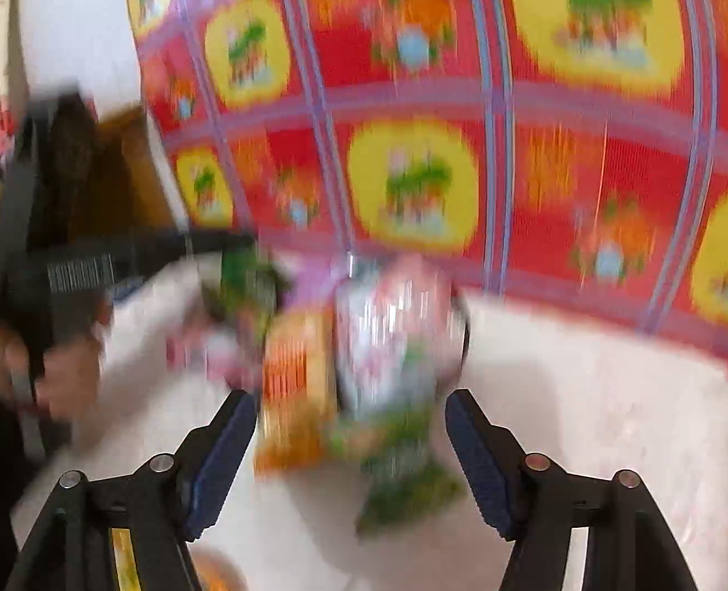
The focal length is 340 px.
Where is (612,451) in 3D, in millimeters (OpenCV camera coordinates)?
(140, 85, 138)

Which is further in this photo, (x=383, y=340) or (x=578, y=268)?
(x=578, y=268)

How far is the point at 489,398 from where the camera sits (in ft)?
0.622

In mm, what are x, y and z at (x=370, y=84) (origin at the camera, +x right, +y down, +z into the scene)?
(6, -161, 225)

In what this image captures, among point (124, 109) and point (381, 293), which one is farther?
point (124, 109)

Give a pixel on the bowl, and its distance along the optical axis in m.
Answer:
[463, 332], 0.159 m

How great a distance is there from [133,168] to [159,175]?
0.157ft

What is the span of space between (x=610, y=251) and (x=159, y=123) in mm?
542

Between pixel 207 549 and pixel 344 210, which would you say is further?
pixel 344 210

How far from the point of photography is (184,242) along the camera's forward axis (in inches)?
5.74

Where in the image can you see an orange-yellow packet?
[218,587]

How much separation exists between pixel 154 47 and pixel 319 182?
0.307 meters

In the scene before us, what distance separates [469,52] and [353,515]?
28.2cm

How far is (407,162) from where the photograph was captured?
0.253m

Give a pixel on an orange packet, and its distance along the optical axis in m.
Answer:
(296, 388), 0.161 m

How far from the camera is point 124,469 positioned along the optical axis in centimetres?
17.0

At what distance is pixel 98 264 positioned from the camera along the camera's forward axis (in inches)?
4.37

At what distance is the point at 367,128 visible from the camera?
0.251 m

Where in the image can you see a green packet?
[402, 482]

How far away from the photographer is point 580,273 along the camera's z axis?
225 mm

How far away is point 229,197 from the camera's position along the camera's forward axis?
0.394 m
